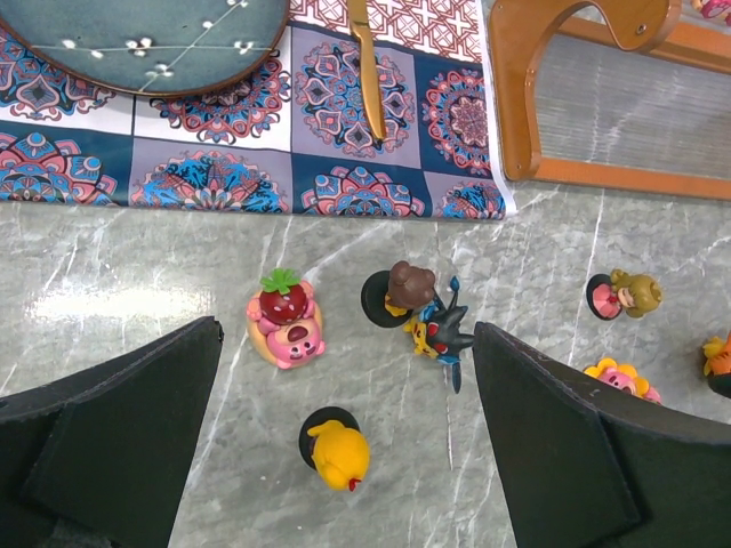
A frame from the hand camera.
Measured from the camera, the point at (143, 443) is 0.098 m away.
Of the point at (648, 150) and the point at (227, 521), the shallower in depth is the point at (227, 521).
As for the point at (109, 509) and the point at (635, 517), the farther away is the point at (109, 509).
Judging by eye, the point at (532, 450) is 0.095 m from the camera.
